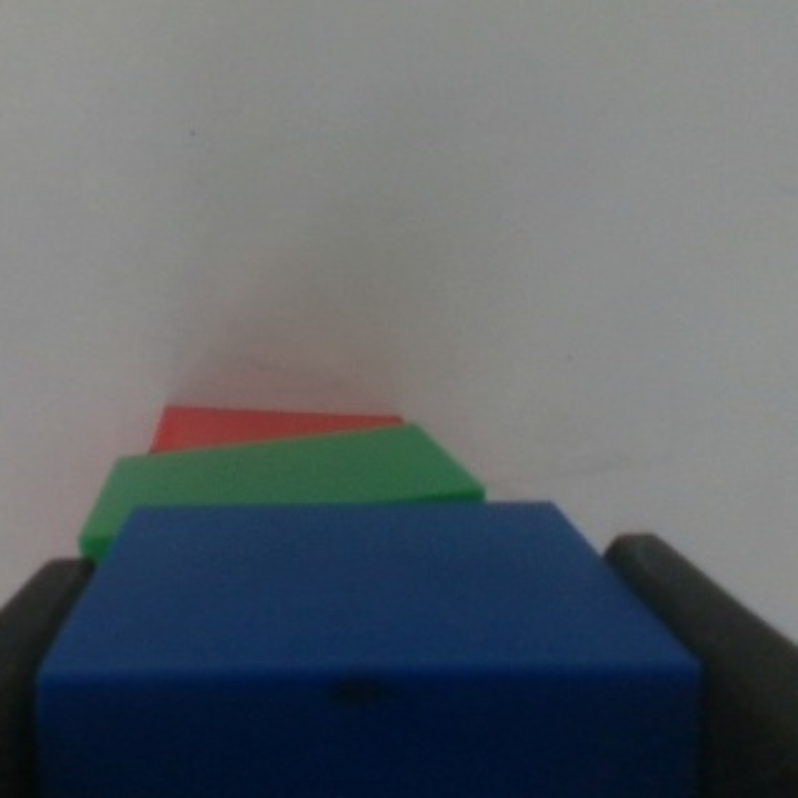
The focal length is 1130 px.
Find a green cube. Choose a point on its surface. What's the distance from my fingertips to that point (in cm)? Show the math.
Where the fingertips would meet: at (362, 643), depth: about 11.9 cm
Green cube: at (378, 464), depth: about 22.7 cm
Ahead = object depth - fingertip depth = 22.7 - 11.9 = 10.8 cm
Right of the fingertips: about 0.7 cm
Down from the fingertips: about -0.8 cm
Total distance = sqrt(ahead^2 + right^2 + down^2) = sqrt(10.8^2 + 0.7^2 + (-0.8)^2) = 10.9 cm
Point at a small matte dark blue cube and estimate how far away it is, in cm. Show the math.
Location: (366, 649)
Edges: (53, 650), (681, 650)
Size in the image = 681 - 53 = 628 px
True size: about 5.3 cm
Distance = focal length * true size / size in the image = 1130 * 5.3 / 628 = 9.5 cm
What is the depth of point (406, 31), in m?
0.236
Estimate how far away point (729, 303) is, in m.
0.247
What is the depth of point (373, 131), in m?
0.237
